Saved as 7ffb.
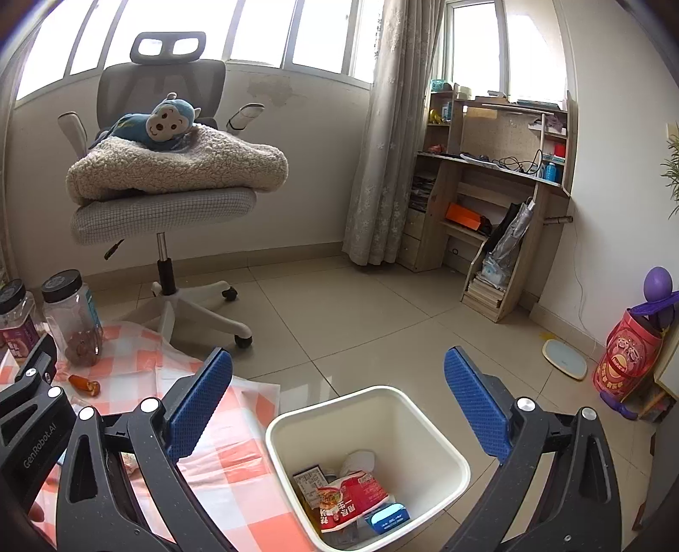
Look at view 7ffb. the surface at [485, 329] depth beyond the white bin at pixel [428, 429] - 73.7cm
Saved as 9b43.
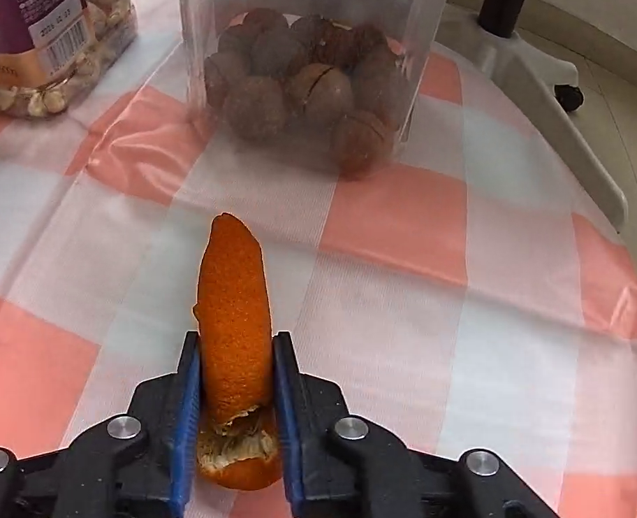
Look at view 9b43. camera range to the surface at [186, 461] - 7.5cm
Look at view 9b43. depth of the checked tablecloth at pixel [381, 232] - 16.2cm
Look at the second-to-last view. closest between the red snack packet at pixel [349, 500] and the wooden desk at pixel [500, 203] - the red snack packet
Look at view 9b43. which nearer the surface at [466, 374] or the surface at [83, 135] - the surface at [466, 374]
